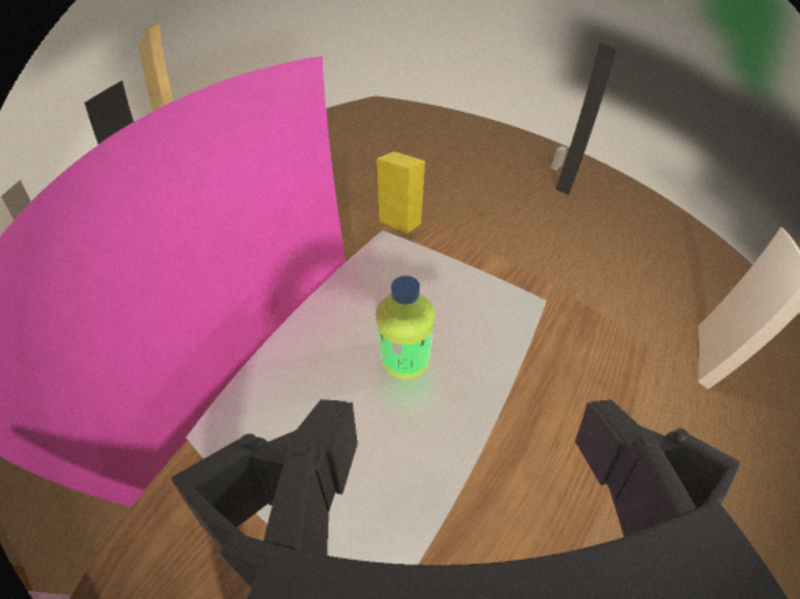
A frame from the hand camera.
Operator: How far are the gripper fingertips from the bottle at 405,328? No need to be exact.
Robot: 24cm from the fingertips.
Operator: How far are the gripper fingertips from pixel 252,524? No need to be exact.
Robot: 36cm from the fingertips.
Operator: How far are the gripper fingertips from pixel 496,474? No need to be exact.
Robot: 30cm from the fingertips.
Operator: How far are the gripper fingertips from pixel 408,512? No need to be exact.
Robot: 29cm from the fingertips.
